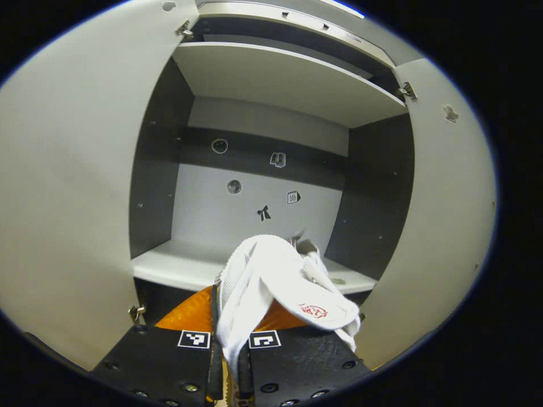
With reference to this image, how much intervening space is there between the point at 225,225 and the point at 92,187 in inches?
15.89

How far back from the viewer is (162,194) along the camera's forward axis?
1.171 feet

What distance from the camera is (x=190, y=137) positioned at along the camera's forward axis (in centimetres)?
43.2

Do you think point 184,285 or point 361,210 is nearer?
point 184,285

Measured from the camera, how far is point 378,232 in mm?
394

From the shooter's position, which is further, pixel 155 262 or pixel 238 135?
pixel 238 135

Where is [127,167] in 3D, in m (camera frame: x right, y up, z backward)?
(-0.205, 0.063, -0.196)

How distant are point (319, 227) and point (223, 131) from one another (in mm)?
444

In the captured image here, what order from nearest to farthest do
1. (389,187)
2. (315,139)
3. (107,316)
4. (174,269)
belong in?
(107,316), (174,269), (389,187), (315,139)

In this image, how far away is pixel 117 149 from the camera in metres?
0.160

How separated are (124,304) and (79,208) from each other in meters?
0.221

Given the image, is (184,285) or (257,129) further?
(257,129)

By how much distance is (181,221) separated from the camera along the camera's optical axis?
1.565 ft

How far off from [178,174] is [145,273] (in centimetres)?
31.8

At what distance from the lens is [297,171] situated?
0.523 metres

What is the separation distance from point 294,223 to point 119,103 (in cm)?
54.2

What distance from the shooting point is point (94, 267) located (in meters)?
0.129

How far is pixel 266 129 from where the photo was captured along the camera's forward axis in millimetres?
483

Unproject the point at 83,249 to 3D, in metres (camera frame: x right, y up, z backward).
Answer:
(-0.205, -0.061, -0.112)

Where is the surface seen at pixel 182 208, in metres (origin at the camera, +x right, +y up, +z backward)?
(-0.252, -0.017, -0.470)

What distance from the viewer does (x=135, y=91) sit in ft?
0.492

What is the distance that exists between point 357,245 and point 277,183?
0.998ft

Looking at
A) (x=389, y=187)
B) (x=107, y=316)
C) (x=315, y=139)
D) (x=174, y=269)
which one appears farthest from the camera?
(x=315, y=139)
